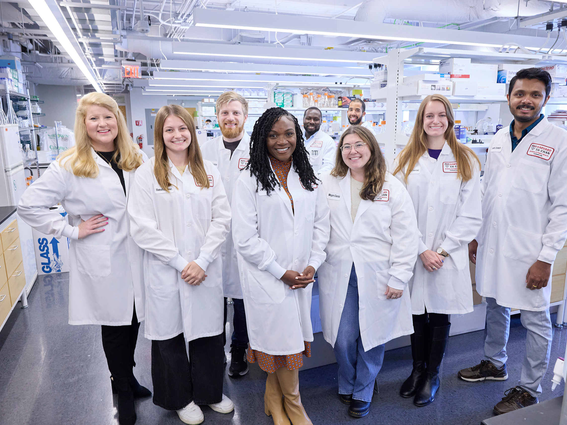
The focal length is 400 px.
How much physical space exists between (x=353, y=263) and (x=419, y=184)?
567mm

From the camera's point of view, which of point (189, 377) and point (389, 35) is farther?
point (389, 35)

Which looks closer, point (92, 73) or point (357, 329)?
point (357, 329)

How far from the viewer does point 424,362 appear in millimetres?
2274

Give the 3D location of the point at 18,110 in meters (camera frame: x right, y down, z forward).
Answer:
(-3.88, -1.50, 6.07)

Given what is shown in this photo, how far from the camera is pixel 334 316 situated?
2.03 metres

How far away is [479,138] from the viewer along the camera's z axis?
11.4 feet

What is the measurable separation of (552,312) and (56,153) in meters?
7.08

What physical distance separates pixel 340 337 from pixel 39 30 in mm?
6463

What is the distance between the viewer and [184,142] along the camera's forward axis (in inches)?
76.5

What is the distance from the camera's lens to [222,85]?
10094mm

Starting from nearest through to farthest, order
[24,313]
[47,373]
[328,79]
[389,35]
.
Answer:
1. [47,373]
2. [24,313]
3. [389,35]
4. [328,79]

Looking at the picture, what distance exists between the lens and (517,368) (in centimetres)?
253

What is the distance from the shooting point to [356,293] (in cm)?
204

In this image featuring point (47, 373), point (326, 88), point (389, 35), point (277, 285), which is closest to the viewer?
point (277, 285)

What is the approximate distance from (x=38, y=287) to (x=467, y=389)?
3.88 m

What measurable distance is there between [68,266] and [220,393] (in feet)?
9.98

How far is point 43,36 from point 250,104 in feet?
12.0

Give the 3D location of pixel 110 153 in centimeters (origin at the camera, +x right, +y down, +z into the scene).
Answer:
(-86, -29, 205)

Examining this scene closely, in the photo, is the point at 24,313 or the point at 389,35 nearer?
the point at 24,313

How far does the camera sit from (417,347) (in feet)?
7.36

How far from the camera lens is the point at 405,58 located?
3.14m

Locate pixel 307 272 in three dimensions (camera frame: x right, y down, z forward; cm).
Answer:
(11, 28, 187)
